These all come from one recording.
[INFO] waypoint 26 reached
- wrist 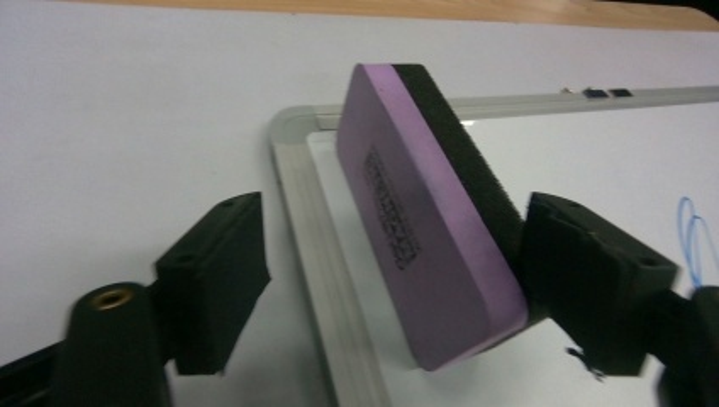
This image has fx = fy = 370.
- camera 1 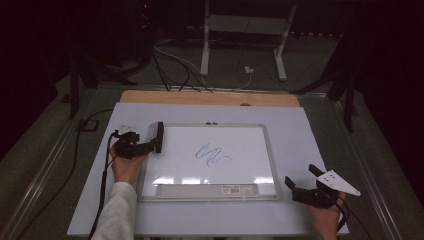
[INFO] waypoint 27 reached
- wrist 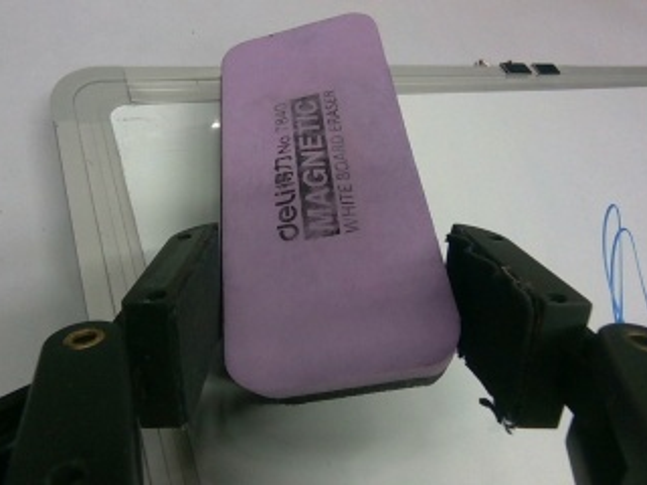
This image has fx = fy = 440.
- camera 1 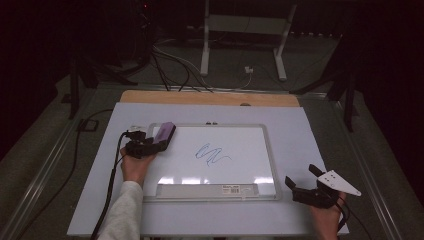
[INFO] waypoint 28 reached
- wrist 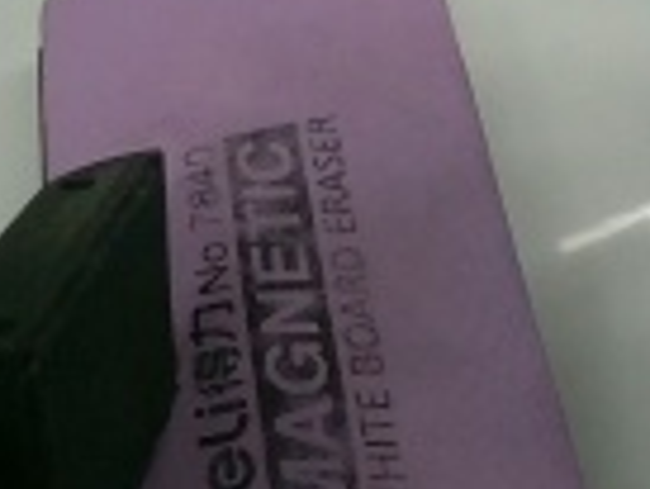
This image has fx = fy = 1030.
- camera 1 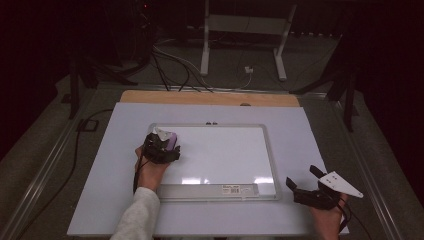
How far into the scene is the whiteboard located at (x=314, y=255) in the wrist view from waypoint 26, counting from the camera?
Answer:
~0.143 metres
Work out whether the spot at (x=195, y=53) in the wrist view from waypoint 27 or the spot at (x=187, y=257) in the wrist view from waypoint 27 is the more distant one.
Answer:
the spot at (x=195, y=53) in the wrist view from waypoint 27
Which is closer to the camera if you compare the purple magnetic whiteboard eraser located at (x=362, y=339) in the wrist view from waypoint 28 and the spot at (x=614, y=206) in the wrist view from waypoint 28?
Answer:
the purple magnetic whiteboard eraser located at (x=362, y=339) in the wrist view from waypoint 28
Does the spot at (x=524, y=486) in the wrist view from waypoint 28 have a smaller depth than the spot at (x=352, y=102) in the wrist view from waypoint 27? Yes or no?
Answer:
yes
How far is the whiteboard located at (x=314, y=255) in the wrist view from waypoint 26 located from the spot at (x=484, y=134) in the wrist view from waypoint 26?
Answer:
~0.125 metres
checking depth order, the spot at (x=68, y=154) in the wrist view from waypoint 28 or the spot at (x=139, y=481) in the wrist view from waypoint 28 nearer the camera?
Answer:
the spot at (x=139, y=481) in the wrist view from waypoint 28
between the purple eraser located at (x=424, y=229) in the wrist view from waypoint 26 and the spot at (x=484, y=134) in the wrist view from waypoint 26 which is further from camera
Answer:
the spot at (x=484, y=134) in the wrist view from waypoint 26
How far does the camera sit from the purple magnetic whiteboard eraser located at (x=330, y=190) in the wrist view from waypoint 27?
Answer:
~0.097 metres
